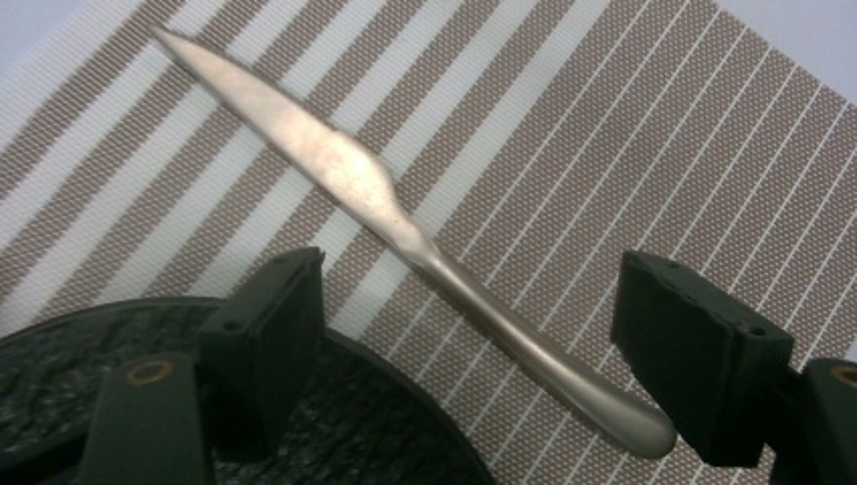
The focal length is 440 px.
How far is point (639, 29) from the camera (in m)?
0.177
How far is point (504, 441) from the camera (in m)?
0.153
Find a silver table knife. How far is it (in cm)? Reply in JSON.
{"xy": [405, 217], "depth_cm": 15.8}
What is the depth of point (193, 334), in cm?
12.9
